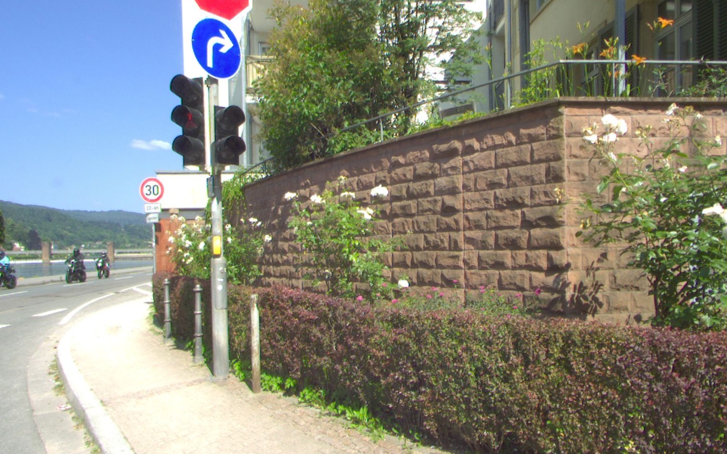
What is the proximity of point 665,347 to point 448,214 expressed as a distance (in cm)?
220

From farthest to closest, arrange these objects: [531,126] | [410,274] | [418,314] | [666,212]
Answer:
[410,274] → [531,126] → [418,314] → [666,212]

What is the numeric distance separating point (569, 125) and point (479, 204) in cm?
103

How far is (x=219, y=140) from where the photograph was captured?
193 inches

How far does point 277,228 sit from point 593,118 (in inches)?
197

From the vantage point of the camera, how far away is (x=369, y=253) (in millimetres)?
5835

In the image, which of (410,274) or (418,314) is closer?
(418,314)

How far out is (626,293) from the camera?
13.7ft

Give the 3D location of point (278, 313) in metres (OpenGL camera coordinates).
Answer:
(-0.78, -0.77, -4.49)

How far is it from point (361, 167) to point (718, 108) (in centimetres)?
355

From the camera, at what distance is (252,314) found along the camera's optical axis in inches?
198

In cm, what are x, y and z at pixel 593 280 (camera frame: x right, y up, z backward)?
(192, -43, -413)

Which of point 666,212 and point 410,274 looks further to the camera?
point 410,274

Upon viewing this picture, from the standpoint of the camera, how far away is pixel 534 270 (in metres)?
4.33

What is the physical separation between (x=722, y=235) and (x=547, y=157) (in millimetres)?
1649

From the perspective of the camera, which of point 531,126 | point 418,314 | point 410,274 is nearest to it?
point 418,314

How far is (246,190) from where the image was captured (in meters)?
9.17

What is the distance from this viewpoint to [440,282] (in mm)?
5080

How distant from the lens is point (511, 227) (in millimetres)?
4502

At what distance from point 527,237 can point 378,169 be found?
6.79 ft

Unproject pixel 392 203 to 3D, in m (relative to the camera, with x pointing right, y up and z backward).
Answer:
(0.33, 0.25, -5.60)

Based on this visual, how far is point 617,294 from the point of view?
4.15 meters

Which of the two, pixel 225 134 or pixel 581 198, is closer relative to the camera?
pixel 581 198
